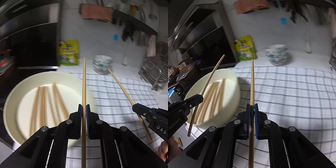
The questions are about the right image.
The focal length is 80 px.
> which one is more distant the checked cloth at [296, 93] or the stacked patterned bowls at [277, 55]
The stacked patterned bowls.
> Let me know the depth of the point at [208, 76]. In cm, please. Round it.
39 centimeters.
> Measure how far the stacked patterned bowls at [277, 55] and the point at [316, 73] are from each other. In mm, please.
209 millimeters.
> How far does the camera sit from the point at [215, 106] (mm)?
274 millimeters.
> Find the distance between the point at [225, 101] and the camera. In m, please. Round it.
0.28 meters.
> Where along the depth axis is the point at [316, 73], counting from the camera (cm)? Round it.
27 centimeters.
